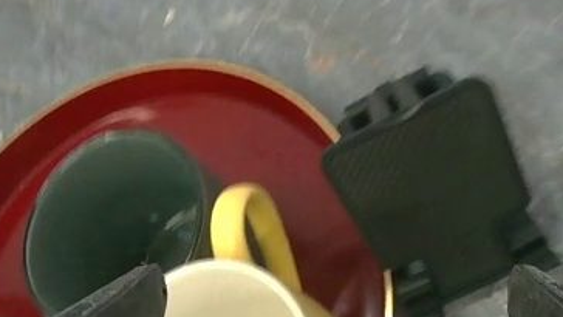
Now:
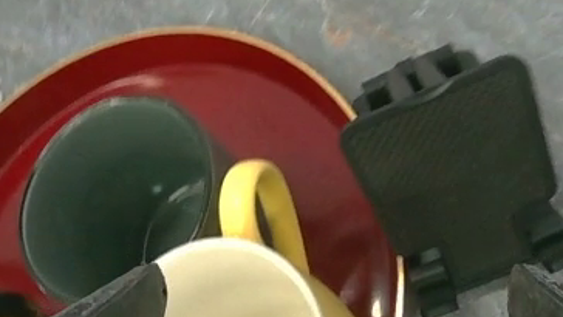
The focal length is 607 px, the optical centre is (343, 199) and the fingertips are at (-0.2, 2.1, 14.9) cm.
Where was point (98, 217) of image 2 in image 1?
[97, 245]
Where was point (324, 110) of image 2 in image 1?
[309, 134]
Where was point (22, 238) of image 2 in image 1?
[26, 270]
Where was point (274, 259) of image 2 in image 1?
[264, 278]
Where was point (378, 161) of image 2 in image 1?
[358, 180]
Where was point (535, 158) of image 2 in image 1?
[506, 172]
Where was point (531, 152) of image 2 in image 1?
[502, 166]
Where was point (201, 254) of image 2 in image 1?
[196, 275]
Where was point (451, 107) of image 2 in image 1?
[423, 126]
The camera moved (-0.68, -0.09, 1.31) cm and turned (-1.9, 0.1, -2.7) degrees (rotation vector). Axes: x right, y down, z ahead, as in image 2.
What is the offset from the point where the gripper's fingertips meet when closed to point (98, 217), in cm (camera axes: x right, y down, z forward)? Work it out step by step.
Match in image 1: (97, 245)
Lens distortion: small
With the camera's turn undone = (97, 245) rotated by (1.9, -0.1, 2.7) degrees = (95, 213)
Shift in y = 213 - 217 = -4 px, too small to triangulate
Depth ≈ 28.1 cm
Right of the camera = (x - centre x) · depth / focal length = (98 - 343) · 28.1 / 607 = -11.3 cm
Down from the camera = (y - centre y) · depth / focal length = (217 - 199) · 28.1 / 607 = 0.8 cm
Offset = (right, down, depth) - fingertips = (-11.3, 0.8, 28.1) - (-0.2, 2.1, 14.9) = (-11.1, -1.3, 13.2) cm
Would closing now pinch that exact spot? no
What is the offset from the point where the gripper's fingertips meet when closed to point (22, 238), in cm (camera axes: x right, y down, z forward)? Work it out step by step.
Match in image 1: (26, 270)
Lens distortion: small
With the camera's turn undone = (26, 270) rotated by (1.9, -0.1, 2.7) degrees = (23, 235)
Shift in y = 235 - 238 = -3 px, too small to triangulate
Depth ≈ 24.5 cm
Right of the camera = (x - centre x) · depth / focal length = (22 - 343) · 24.5 / 607 = -13.0 cm
Down from the camera = (y - centre y) · depth / focal length = (238 - 199) · 24.5 / 607 = 1.6 cm
Offset = (right, down, depth) - fingertips = (-13.0, 1.6, 24.5) - (-0.2, 2.1, 14.9) = (-12.8, -0.5, 9.6) cm
Would closing now pinch that exact spot? no
